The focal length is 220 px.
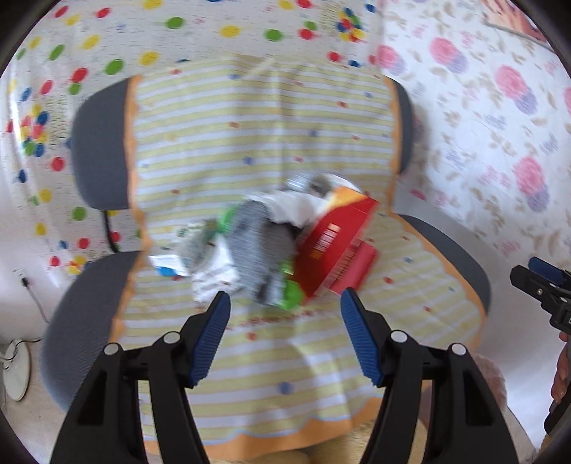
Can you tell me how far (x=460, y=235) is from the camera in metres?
0.575

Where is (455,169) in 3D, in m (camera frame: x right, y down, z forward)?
(0.556, -0.232, 0.530)

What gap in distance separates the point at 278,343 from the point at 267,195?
19.6 cm

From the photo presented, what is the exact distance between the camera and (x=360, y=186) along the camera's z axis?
0.473 meters

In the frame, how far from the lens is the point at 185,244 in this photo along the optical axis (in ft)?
1.035

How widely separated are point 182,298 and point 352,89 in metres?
0.512

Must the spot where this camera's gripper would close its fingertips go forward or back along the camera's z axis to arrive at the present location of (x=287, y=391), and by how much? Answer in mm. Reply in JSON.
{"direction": "forward", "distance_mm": 59}

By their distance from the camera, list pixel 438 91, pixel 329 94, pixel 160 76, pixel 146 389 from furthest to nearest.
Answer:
pixel 438 91
pixel 329 94
pixel 160 76
pixel 146 389

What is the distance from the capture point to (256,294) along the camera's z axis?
233 mm

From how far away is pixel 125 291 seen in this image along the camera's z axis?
11.27 inches

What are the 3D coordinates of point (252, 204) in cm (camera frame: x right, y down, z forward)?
(-4.6, -5.1, 30.6)

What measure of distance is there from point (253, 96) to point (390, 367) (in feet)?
1.327

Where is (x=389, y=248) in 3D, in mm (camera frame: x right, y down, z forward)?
(200, 15, 389)

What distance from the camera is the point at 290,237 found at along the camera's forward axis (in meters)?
0.292

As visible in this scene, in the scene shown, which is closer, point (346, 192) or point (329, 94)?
point (346, 192)

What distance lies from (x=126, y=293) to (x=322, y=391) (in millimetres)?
322

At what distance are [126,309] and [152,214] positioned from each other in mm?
193

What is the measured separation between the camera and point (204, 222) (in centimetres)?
41.3

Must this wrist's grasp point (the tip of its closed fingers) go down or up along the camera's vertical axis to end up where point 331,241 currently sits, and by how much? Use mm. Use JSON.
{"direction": "up", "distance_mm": 34}

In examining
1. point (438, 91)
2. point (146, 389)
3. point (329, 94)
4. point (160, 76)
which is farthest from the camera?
point (438, 91)

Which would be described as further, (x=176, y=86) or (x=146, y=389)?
(x=176, y=86)

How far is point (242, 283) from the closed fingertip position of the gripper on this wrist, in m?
0.124

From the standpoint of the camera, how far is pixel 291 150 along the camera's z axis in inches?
15.24

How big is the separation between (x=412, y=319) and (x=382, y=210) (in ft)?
1.049

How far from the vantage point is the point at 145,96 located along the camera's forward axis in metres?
0.281

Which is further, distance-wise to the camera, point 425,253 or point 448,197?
point 448,197

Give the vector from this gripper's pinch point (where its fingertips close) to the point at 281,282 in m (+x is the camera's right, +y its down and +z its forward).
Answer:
(-0.004, 0.010, 0.103)
